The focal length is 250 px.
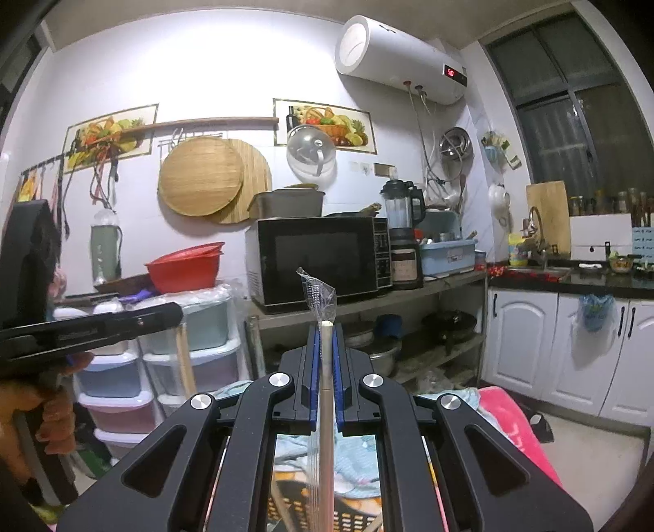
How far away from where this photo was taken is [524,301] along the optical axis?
950mm

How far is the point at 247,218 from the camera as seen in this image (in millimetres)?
1039

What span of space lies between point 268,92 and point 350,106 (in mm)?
484

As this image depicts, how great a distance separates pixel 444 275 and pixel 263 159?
996 mm

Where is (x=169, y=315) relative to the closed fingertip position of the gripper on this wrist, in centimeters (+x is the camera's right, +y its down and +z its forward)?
(-11.9, -0.1, 3.3)

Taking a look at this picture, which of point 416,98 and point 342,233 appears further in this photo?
point 416,98

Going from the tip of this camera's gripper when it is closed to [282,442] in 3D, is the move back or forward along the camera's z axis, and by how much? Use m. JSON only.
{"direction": "forward", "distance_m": 0.263}

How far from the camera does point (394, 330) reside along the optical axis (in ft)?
3.559

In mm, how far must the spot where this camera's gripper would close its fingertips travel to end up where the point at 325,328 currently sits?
20

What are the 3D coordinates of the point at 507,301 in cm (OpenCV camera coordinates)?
(95.6, 17.3, 104.7)

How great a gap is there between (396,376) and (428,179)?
119.5 centimetres

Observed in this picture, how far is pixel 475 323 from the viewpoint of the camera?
114.5 cm

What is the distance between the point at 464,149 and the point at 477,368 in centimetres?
135.7

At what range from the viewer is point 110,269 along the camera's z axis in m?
0.770

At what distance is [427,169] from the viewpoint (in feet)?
4.751

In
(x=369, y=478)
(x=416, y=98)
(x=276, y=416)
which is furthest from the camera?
(x=416, y=98)

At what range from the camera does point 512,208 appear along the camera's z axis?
54.88 inches

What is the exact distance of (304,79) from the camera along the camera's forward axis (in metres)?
1.125

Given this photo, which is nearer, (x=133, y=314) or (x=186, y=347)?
(x=133, y=314)

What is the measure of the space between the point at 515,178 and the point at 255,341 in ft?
6.201

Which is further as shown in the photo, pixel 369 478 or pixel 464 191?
pixel 464 191

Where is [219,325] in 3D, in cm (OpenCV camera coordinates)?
(-32.5, 17.8, 72.0)

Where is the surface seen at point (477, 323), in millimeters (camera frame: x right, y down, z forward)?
(876, 314, 1221)

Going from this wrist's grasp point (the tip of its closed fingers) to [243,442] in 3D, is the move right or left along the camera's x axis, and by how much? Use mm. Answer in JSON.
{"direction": "left", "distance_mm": 22}

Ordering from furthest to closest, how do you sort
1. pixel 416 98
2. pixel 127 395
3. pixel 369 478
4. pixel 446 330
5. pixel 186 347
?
pixel 416 98, pixel 446 330, pixel 127 395, pixel 369 478, pixel 186 347

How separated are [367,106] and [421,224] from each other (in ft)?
2.642

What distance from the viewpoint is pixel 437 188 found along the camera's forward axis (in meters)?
1.477
